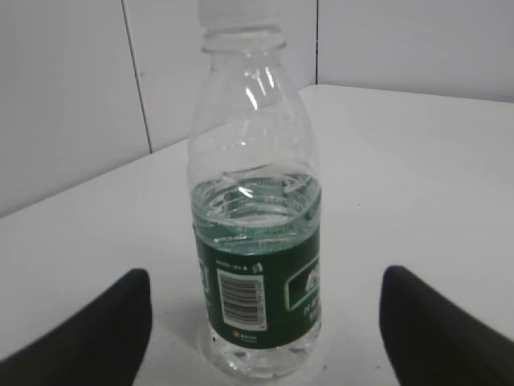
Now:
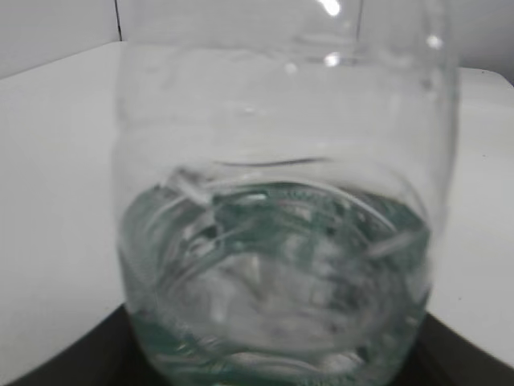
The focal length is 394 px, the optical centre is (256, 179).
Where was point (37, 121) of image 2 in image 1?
[259, 157]
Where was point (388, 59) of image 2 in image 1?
out of view
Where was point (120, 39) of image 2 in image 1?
[316, 83]
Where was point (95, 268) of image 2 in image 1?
[326, 297]
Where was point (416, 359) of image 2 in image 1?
on the gripper
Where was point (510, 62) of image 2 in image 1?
out of view
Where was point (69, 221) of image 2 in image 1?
hidden
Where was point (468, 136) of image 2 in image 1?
out of view
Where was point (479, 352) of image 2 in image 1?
on the gripper
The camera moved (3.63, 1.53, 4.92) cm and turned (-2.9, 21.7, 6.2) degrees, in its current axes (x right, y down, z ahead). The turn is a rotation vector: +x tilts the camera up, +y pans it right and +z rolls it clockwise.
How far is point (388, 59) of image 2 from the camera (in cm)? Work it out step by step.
In image 1: out of view, so can't triangulate
Depth by eye ~ 58.2 cm
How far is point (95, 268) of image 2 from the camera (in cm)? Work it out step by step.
In image 1: (326, 297)
Lens distortion: small
With the camera's turn undone = (326, 297) rotated by (2.9, -21.7, -6.2) degrees = (187, 275)
Parallax in x = 187 - 95 = 92 px
Pixels from centre = 187 - 256 = -69 px
Depth = (focal length * move right - pixels from centre * move ahead) / parallax = (394 * 3.63 - (-69) * 4.92) / 92 = (1430.22 - (-339.48)) / 92 = 1769.7 / 92 = 19.2 cm
